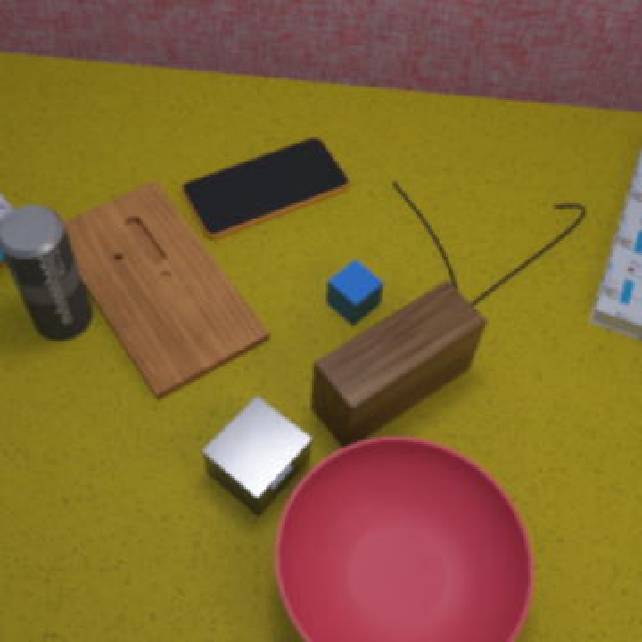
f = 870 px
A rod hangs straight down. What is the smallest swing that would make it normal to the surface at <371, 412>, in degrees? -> 90°
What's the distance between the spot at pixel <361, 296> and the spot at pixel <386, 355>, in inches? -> 4 inches
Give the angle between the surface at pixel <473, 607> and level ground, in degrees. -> 34°
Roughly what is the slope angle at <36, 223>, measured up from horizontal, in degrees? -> 0°
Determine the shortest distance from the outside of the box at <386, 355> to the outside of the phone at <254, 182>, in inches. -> 7 inches
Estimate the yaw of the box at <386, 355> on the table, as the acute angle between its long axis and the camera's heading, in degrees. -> 50°
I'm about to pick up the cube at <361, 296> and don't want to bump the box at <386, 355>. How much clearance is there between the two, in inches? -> 2 inches
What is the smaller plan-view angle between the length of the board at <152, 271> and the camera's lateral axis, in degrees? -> 56°
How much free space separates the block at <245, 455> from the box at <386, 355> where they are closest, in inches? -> 1 inch
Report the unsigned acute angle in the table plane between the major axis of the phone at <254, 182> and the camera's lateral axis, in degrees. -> 27°
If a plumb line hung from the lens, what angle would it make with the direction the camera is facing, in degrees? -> 33°
